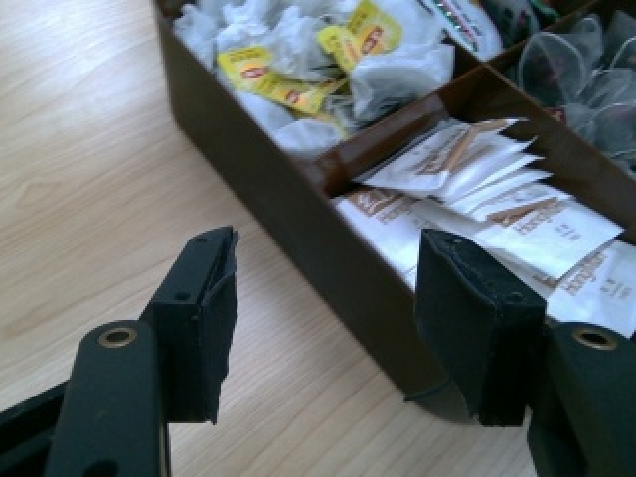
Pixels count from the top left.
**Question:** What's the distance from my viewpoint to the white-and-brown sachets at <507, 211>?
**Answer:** 0.191 m

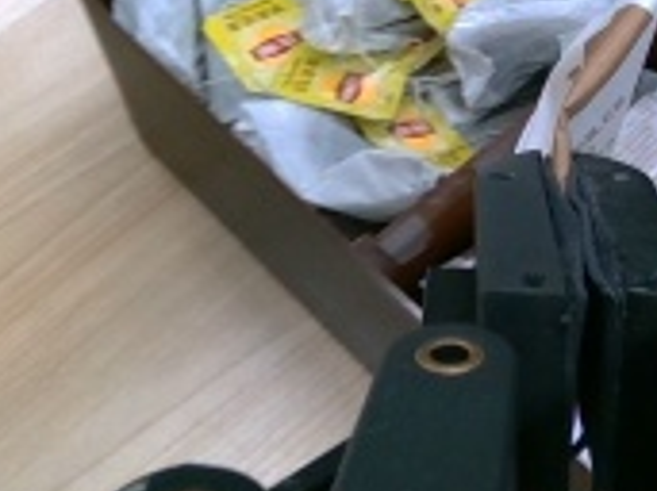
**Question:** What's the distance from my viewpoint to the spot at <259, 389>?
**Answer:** 0.223 m

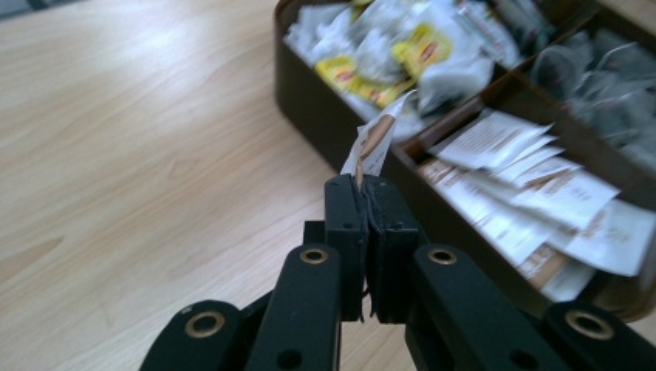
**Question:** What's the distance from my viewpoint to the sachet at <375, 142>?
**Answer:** 0.121 m

